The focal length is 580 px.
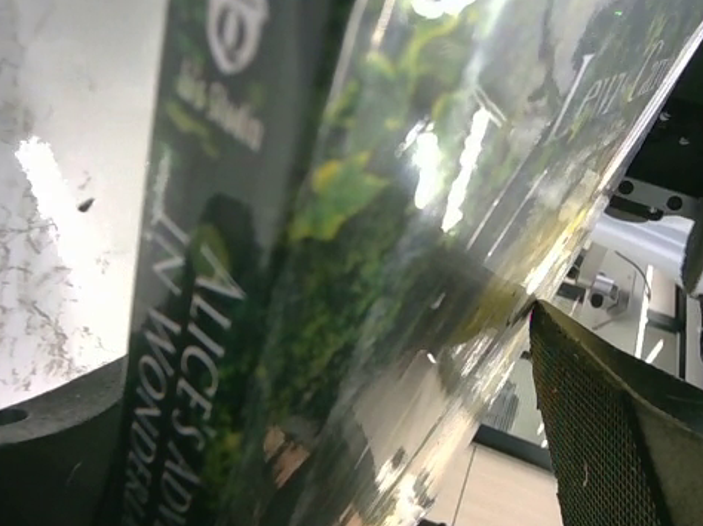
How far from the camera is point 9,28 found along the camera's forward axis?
0.514 ft

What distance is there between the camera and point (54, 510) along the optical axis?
0.066 m

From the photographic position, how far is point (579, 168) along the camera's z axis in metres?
0.114

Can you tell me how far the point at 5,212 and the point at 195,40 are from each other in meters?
0.155

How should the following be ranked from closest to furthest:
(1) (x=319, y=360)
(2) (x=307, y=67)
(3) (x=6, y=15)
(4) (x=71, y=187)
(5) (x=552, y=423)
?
1. (2) (x=307, y=67)
2. (1) (x=319, y=360)
3. (5) (x=552, y=423)
4. (3) (x=6, y=15)
5. (4) (x=71, y=187)

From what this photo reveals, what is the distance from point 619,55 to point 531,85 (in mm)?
34

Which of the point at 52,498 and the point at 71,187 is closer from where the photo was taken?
the point at 52,498

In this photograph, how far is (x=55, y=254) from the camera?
203 mm

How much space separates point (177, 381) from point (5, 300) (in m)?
0.153

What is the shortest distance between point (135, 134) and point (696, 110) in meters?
0.216

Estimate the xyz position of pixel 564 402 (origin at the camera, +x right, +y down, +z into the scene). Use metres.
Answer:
(0.041, 0.027, 0.110)

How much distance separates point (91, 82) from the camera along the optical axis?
0.190 meters

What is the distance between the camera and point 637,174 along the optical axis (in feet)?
0.782

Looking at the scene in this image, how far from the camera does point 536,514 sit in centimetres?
398.8

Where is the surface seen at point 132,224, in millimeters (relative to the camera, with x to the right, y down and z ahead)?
(-87, -16, 237)

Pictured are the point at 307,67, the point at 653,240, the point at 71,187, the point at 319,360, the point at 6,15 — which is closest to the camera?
the point at 307,67

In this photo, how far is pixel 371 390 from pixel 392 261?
0.026 m

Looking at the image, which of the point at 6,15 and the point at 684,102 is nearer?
the point at 6,15

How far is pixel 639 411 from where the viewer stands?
7.6 centimetres

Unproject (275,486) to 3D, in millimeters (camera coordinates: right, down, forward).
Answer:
(-10, 29, 78)

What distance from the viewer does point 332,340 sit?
2.66 inches

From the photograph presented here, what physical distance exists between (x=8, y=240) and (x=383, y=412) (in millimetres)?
143

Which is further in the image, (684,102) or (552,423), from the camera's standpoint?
(684,102)
